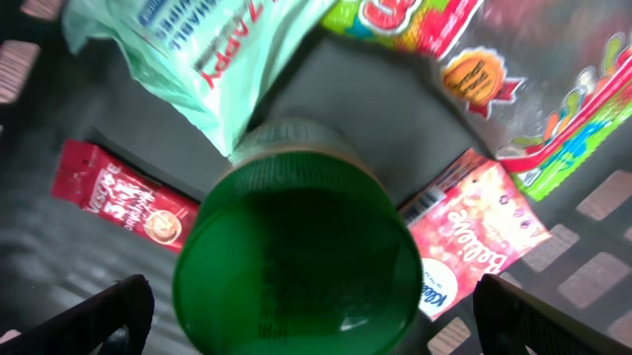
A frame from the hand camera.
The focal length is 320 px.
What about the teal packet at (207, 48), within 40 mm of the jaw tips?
No.
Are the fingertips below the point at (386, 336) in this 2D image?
No.
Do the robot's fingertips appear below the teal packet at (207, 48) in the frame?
Yes.
